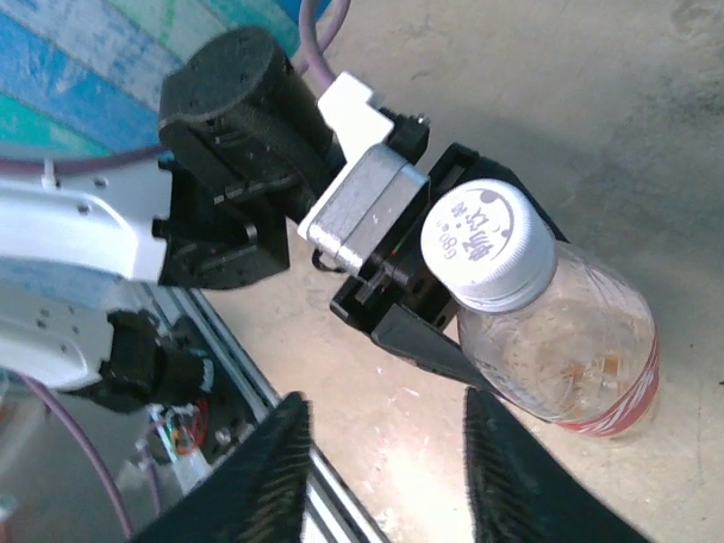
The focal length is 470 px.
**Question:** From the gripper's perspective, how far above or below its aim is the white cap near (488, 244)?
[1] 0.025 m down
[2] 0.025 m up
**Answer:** 2

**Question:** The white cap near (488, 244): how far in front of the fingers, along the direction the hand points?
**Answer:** 0.028 m

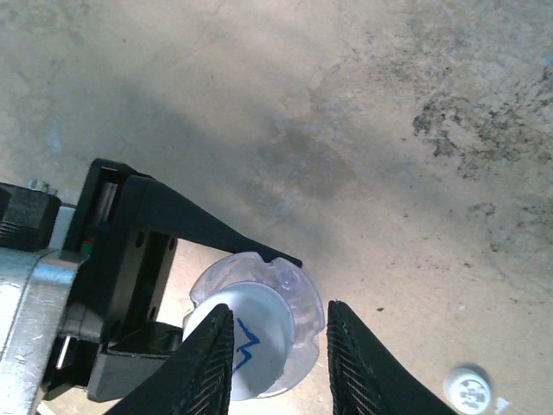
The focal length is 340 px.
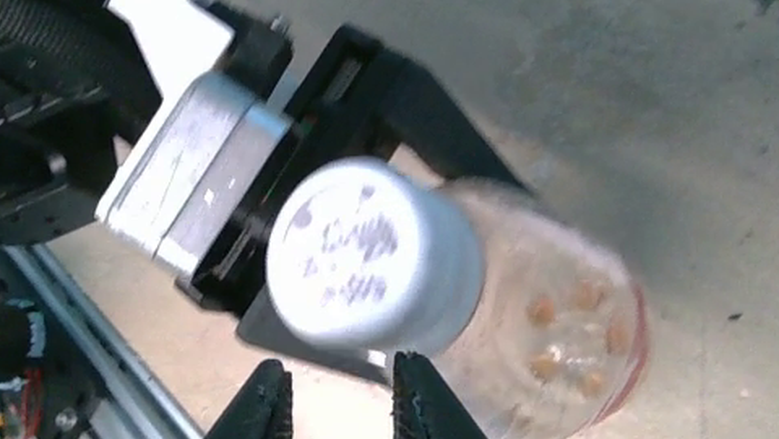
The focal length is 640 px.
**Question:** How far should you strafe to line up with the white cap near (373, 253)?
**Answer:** 0.004 m right

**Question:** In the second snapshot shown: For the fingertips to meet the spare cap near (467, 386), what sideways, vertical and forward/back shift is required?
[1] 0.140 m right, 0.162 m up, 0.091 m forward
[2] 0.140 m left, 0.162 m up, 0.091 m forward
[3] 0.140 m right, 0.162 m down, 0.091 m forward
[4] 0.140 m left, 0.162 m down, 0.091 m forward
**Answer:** 3

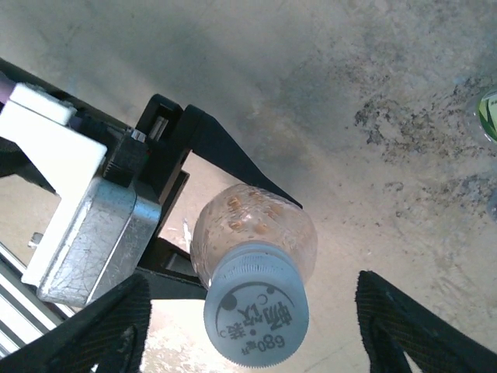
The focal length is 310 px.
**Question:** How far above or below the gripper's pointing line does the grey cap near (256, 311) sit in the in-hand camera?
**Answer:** 0.002 m down

